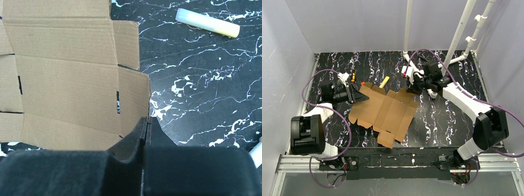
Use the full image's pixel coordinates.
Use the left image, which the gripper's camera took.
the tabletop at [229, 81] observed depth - 0.329 m.
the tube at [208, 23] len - 0.118 m.
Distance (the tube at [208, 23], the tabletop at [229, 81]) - 0.114 m.
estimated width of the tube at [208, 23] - 0.024 m.
